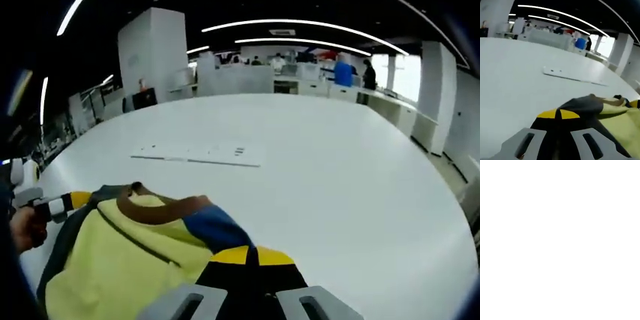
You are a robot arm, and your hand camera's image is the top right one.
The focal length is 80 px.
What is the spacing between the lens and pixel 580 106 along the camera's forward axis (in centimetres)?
13.3

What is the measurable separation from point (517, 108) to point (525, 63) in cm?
18.8

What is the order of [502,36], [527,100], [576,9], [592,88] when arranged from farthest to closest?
[576,9]
[502,36]
[592,88]
[527,100]

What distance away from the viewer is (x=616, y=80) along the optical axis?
1.527 feet

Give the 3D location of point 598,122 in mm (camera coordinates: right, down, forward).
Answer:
(71, 80, 120)

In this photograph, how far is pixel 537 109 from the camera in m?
0.122

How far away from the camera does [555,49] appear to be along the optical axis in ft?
2.136

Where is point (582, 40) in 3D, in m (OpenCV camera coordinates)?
(0.701, -1.202, 2.189)

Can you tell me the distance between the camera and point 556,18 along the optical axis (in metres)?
4.855

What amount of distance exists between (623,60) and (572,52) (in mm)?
3065

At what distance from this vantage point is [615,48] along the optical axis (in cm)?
340.0

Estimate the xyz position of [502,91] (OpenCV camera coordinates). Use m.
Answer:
(-0.108, 0.024, 0.123)

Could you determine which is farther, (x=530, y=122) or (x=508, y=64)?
(x=508, y=64)

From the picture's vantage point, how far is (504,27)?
55.34 inches

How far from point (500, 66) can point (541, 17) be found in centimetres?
651.6

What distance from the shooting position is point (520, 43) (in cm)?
55.3

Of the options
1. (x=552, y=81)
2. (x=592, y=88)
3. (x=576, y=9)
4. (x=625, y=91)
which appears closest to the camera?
(x=552, y=81)

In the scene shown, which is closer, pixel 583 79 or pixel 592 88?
pixel 592 88

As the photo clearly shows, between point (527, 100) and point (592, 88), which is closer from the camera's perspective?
point (527, 100)

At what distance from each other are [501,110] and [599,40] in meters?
6.578

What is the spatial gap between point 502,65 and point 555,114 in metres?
0.219

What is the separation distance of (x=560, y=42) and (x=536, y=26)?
19.379 ft

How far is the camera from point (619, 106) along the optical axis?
16.6 centimetres
